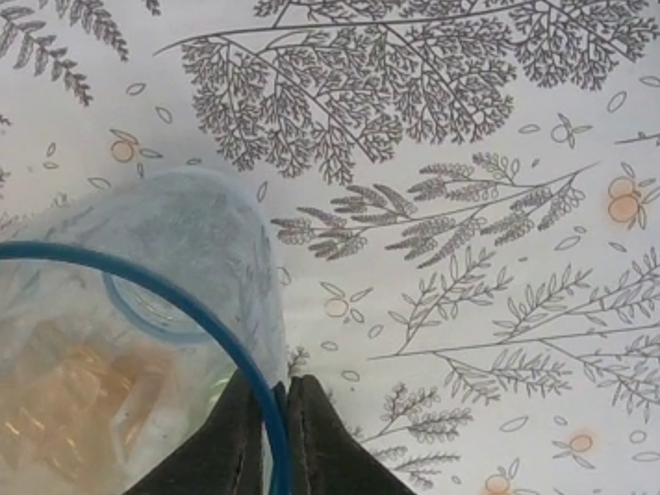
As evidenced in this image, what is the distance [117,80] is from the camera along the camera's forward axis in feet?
0.788

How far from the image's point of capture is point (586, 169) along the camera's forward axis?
25.7 centimetres

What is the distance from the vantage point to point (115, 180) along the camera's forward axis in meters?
0.251

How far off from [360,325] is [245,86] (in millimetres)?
96

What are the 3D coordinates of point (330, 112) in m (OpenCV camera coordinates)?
(0.000, -0.045, 0.247)

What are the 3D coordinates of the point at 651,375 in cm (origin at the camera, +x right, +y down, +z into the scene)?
(12.4, 5.0, 28.5)

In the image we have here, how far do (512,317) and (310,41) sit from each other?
0.124 m

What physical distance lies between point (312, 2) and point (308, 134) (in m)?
0.042

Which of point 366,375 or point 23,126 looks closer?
point 23,126

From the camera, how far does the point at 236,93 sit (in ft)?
0.798

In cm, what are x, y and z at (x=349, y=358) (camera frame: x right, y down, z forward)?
(0.7, 4.3, 27.7)

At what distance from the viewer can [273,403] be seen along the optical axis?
0.124m

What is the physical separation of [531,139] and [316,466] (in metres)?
0.187

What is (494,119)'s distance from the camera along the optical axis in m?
0.250

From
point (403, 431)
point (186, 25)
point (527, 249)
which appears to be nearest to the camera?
point (186, 25)

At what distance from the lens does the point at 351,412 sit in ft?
0.935

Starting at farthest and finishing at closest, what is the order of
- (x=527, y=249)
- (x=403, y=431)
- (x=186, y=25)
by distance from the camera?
(x=403, y=431)
(x=527, y=249)
(x=186, y=25)

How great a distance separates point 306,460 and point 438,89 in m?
0.176

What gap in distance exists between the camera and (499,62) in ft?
0.801

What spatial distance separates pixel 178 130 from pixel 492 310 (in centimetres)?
13.0

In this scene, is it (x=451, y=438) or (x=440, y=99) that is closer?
(x=440, y=99)

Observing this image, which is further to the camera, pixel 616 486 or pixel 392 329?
pixel 616 486

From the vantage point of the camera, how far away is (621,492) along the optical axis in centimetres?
30.2
